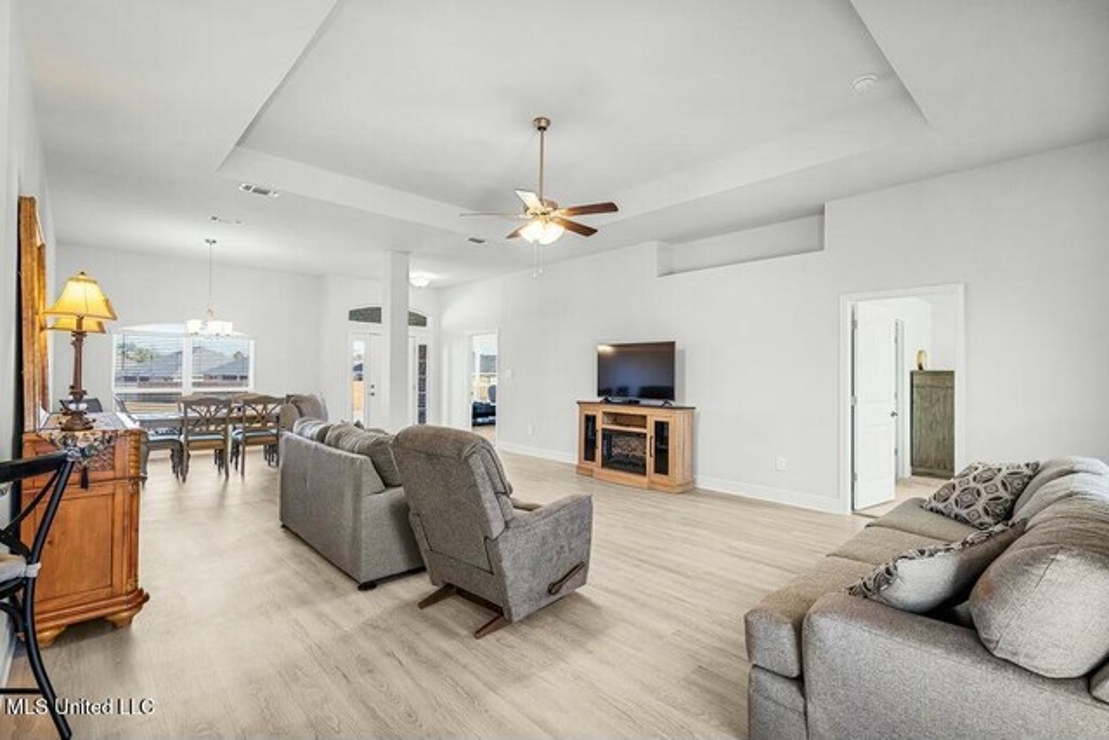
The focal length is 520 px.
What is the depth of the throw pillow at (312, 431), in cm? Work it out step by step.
Edges: (294, 424), (327, 432)
Real size ≈ 25.1 cm
Apparent size = √((327 − 294)² + (432 − 424)²) = 34 px
Distance from the camera = focal length × real size ÷ apparent size = 520 × 25.1 ÷ 34 = 383.9 cm
